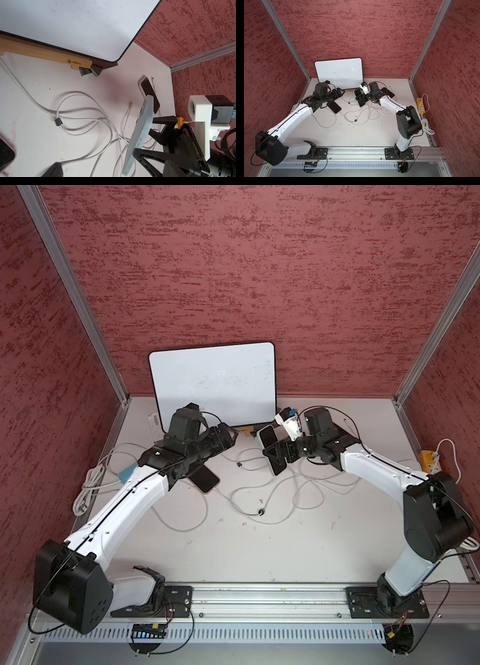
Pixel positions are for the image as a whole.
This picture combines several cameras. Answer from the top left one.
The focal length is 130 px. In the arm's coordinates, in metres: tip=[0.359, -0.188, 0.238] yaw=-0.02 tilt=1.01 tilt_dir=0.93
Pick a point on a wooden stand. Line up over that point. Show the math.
Wooden stand: at (37, 52)
Going straight down, the gripper lands at: (36, 147)
Offset right in the image: about -0.034 m
Offset up in the image: about 0.160 m
Image right, in the arm's axes = (cos(yaw), sin(yaw)) = (cos(-0.02), sin(-0.02)) = (1.000, -0.020)
Image up, in the arm's axes = (-sin(yaw), cos(yaw)) = (0.020, 1.000)
Move = offset right * image right + offset up * image up = -0.034 * (1.000, -0.020) + 0.160 * (0.020, 1.000) = (-0.031, 0.161) m
Target = tip + move = (0.359, -0.188) + (-0.031, 0.161) = (0.328, -0.027) m
Length of the move = sqrt((-0.031)^2 + 0.161^2) = 0.164 m
Already lined up (within 0.02 m)? 0.164 >= 0.02, so no
